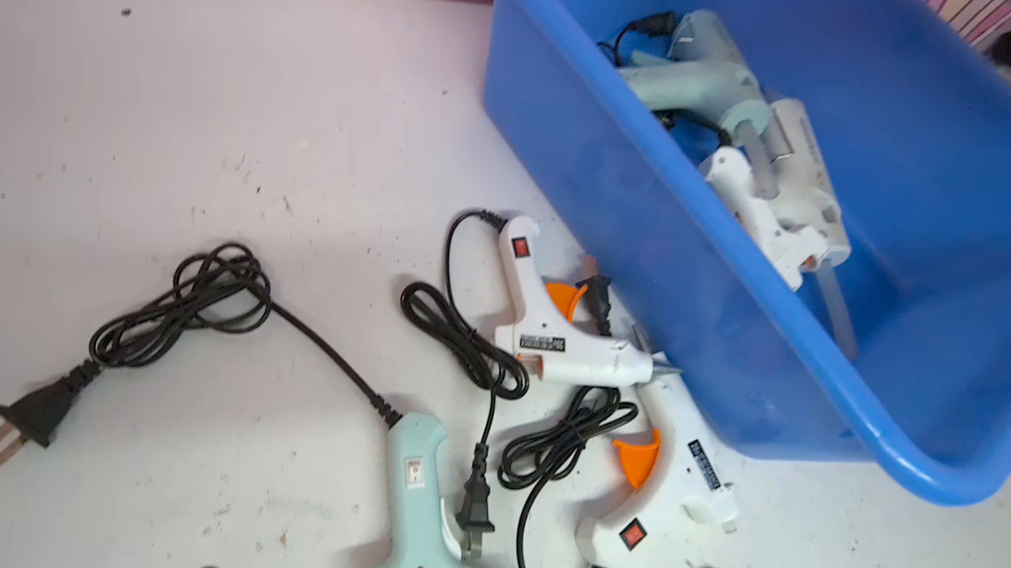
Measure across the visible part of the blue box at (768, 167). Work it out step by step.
Physical span ≈ 31.3 cm
Edge pixels: (632, 311), (924, 5)
Span in the image = √((924 - 632)² + (311 - 5)²) = 423 px
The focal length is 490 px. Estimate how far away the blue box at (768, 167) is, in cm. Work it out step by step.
Depth = focal length × physical span / span in the image = 490 × 31.3 / 423 = 36.3 cm
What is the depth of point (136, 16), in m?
0.368
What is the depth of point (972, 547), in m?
0.345
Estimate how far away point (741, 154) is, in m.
0.360
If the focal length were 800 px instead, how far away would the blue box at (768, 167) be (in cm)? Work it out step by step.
Depth = focal length × physical span / span in the image = 800 × 31.3 / 423 = 59.2 cm
